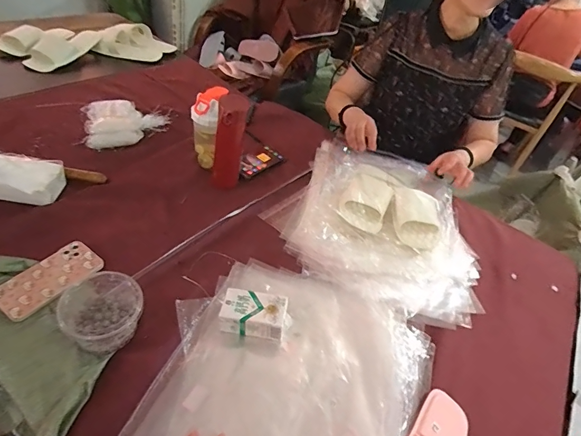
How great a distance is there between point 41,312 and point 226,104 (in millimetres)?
483

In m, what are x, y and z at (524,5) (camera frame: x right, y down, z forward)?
(1.400, -1.277, 2.291)

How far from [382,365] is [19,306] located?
576 millimetres

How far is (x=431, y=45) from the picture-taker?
3.294ft

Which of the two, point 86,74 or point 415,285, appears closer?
point 415,285

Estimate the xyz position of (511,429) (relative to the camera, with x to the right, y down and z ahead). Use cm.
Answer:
(34.9, 33.5, 60.4)

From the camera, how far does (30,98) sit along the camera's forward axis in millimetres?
933

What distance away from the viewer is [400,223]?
853mm

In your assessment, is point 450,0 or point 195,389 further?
point 450,0

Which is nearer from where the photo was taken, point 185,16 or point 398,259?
point 398,259

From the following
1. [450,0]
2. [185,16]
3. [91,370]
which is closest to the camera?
[91,370]

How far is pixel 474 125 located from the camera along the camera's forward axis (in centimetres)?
109.9

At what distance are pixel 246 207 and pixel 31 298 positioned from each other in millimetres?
430

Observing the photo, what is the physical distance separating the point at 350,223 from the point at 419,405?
39.0 cm

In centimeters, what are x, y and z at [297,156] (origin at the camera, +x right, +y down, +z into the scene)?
(1.9, -16.4, 100.5)

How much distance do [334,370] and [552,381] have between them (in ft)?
1.330

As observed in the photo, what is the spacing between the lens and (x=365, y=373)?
583mm

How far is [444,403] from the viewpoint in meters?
0.594

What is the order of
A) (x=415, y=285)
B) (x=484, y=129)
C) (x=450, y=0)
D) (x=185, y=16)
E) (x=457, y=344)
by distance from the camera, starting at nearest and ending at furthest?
(x=457, y=344), (x=415, y=285), (x=450, y=0), (x=484, y=129), (x=185, y=16)

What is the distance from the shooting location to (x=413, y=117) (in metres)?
1.085

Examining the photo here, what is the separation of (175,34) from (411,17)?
123.6 centimetres

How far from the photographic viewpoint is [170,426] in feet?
1.664

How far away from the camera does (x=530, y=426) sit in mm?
614
